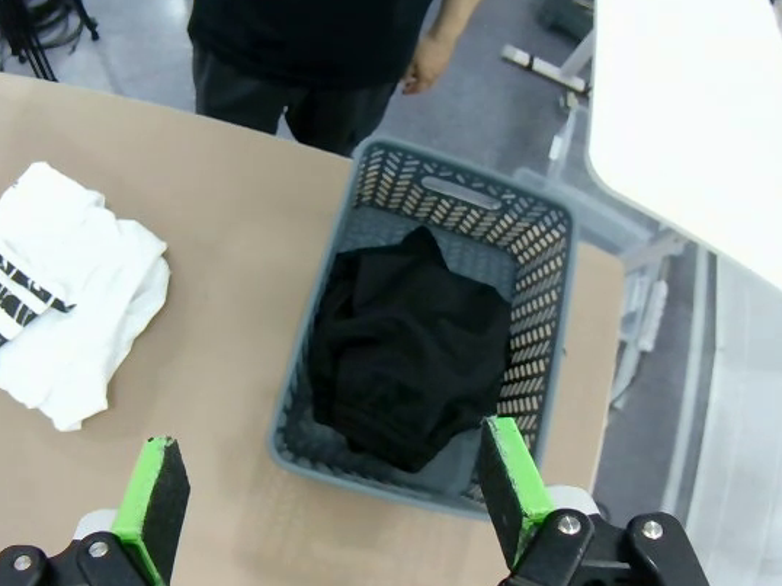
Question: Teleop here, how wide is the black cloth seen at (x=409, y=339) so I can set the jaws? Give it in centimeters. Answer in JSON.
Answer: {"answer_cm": 16}

